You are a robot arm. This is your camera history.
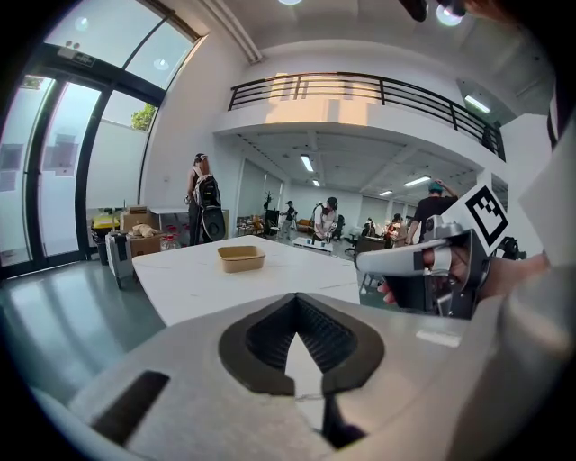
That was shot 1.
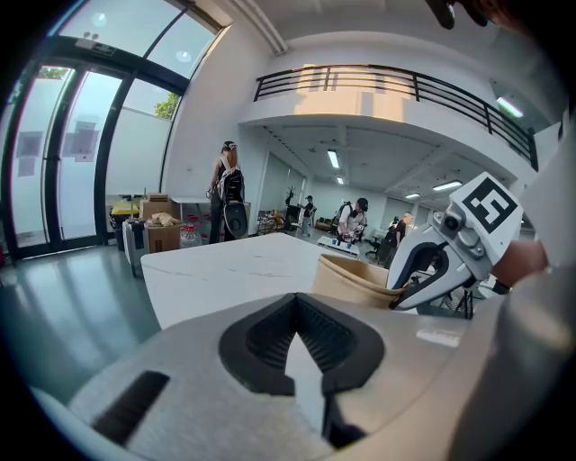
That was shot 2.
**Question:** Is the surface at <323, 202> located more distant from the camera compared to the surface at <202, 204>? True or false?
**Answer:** True.

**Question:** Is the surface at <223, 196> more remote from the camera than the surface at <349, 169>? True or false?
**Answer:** False.

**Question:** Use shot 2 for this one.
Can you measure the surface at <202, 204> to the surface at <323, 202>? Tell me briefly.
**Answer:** Approximately 3.98 metres.

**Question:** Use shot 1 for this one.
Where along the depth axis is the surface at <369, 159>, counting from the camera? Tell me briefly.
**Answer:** 3.11 metres from the camera.

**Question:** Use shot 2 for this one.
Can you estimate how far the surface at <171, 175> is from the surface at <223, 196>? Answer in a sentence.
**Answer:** I get 1.10 metres.

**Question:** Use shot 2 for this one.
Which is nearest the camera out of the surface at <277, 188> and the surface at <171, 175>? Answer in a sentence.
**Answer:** Pretty sure it's the surface at <171, 175>.

